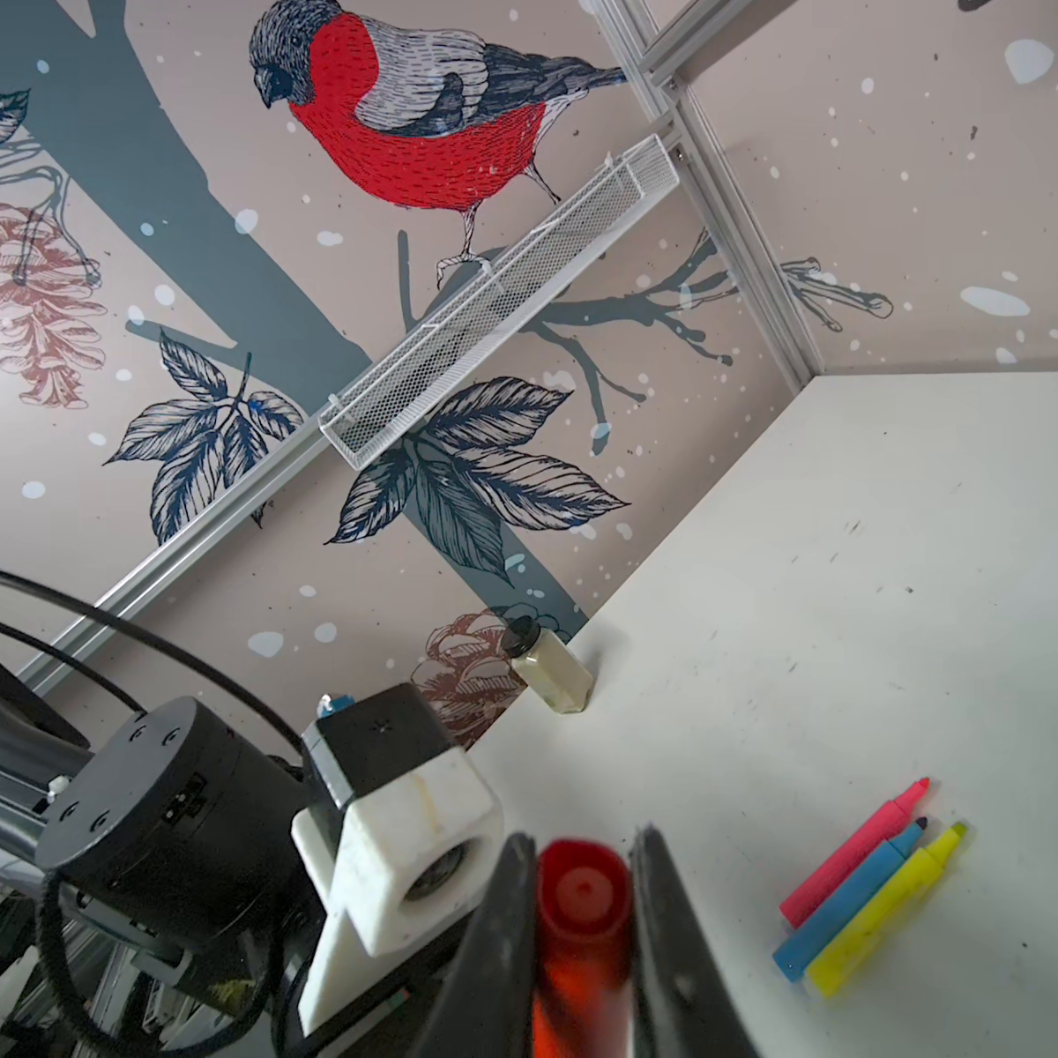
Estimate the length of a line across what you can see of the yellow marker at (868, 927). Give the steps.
Physical size ≈ 11.9 cm
Edges: (815, 987), (961, 824)
Apparent size = √((961 − 815)² + (987 − 824)²) = 219 px
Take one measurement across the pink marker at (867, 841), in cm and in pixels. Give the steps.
Physical size ≈ 11.7 cm
Edges: (785, 917), (929, 784)
Apparent size = √((929 − 785)² + (917 − 784)²) = 196 px
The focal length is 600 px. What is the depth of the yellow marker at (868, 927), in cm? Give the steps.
Distance = focal length × physical size ÷ apparent size = 600 × 11.9 ÷ 219 = 32.6 cm
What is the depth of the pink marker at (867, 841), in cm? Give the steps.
Distance = focal length × physical size ÷ apparent size = 600 × 11.7 ÷ 196 = 35.8 cm
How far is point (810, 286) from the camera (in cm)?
76.8
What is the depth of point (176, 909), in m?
0.187
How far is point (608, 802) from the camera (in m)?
0.520
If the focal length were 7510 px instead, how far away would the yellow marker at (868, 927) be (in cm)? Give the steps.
Distance = focal length × physical size ÷ apparent size = 7510 × 11.9 ÷ 219 = 408.1 cm
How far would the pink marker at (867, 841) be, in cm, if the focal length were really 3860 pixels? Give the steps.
Distance = focal length × physical size ÷ apparent size = 3860 × 11.7 ÷ 196 = 230.4 cm
